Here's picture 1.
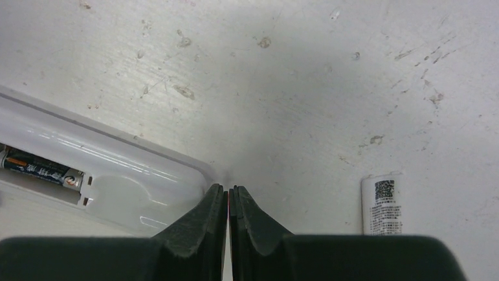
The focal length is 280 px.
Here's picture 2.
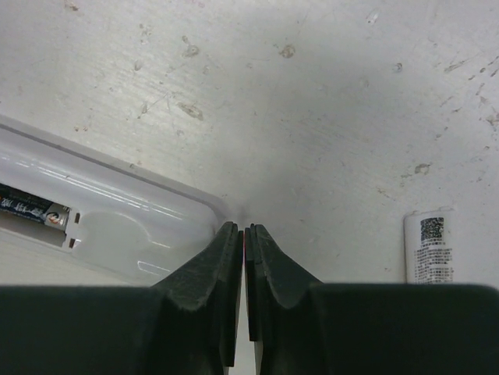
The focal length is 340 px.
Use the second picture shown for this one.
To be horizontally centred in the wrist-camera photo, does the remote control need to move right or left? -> Right.
